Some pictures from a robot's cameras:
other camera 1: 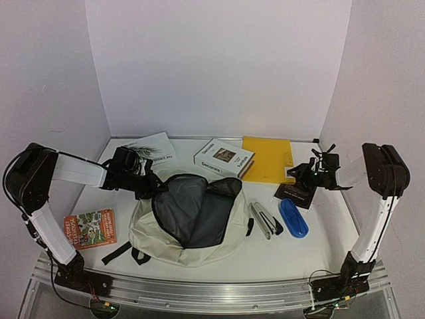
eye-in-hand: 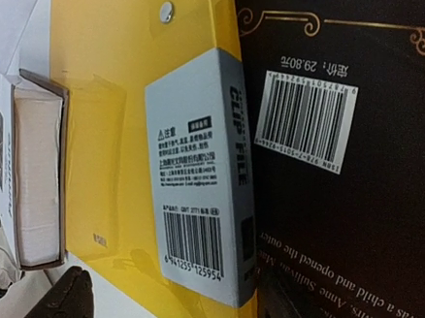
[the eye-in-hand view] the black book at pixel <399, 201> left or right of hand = right
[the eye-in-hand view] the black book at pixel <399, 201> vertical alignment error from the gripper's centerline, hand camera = up: 4 cm
